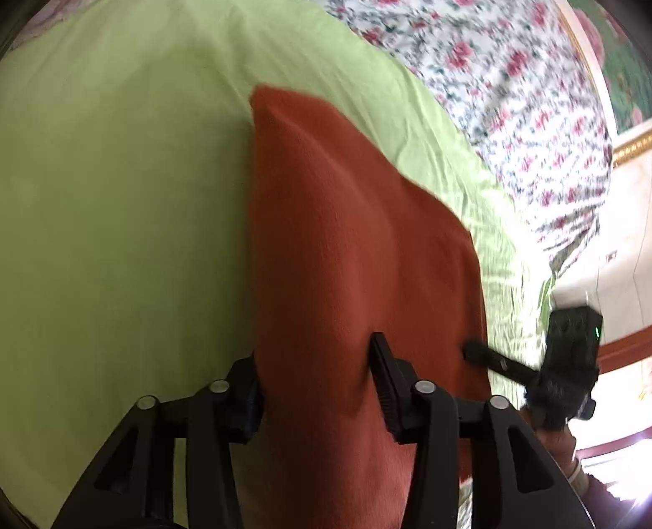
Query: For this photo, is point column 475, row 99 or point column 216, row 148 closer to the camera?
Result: point column 216, row 148
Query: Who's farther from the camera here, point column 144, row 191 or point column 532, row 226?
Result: point column 532, row 226
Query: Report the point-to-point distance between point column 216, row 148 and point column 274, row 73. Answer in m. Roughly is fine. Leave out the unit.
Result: 0.11
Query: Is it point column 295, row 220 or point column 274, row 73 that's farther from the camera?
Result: point column 274, row 73
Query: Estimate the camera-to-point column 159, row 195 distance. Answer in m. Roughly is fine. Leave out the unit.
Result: 0.11
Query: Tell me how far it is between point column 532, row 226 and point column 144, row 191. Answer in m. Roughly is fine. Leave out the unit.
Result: 0.75
